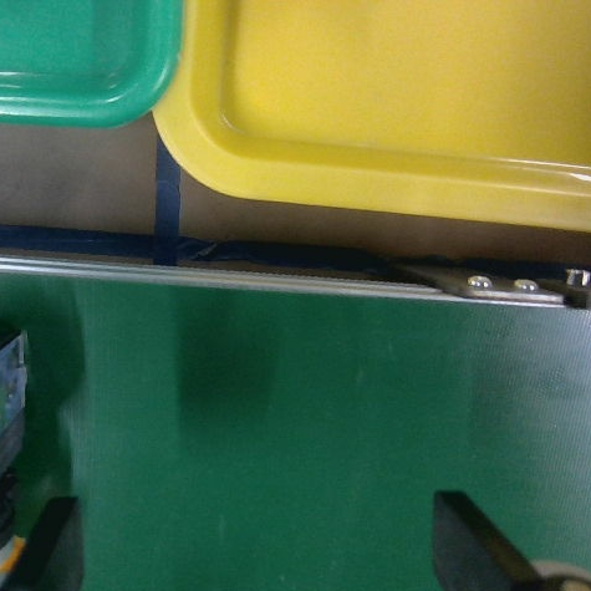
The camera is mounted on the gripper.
1. Should the gripper go down or up in the frame to narrow its gap to the yellow tray at (449, 108)?
Up.
2. The green tray at (76, 62) stays put; if you carried the yellow tray at (449, 108) there, would you move it right or left across the image?
Left.
